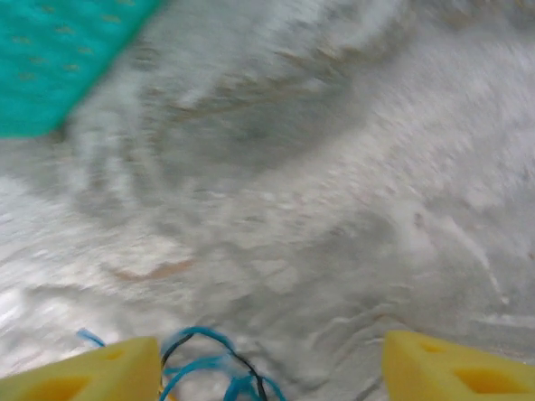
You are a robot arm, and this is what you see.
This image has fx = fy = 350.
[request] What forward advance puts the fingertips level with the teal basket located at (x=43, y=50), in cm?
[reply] 5.3 cm.
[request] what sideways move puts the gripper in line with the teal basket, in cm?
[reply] Left: 7.1 cm.
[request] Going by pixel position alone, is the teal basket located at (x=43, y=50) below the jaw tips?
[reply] No.
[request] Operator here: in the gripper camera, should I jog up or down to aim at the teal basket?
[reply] Up.
